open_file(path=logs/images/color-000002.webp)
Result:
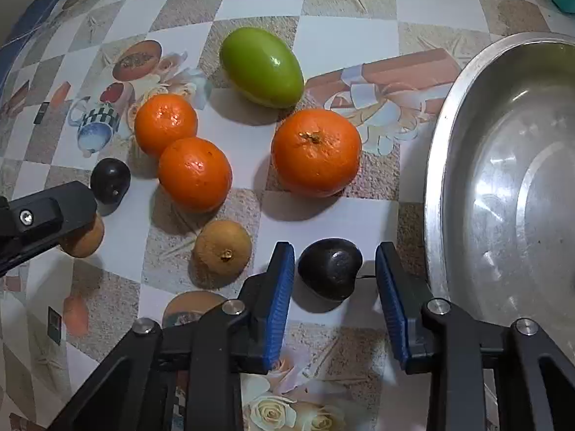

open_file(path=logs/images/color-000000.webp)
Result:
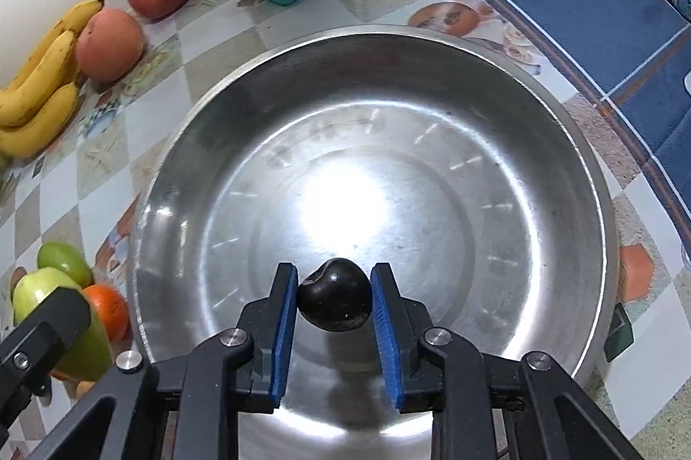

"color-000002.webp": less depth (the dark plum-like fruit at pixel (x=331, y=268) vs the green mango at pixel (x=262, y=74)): The dark plum-like fruit.
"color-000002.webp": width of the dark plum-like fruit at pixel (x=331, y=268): 2.5 cm.
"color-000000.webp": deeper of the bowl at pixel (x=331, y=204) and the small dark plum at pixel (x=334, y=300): The bowl.
